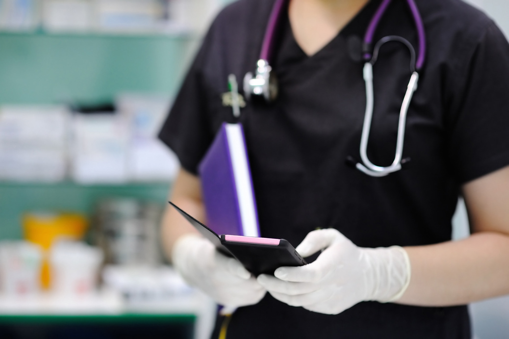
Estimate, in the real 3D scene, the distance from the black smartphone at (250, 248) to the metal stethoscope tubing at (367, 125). I'd say 27.1 cm.
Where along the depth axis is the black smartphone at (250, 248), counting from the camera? 92.5 cm from the camera.
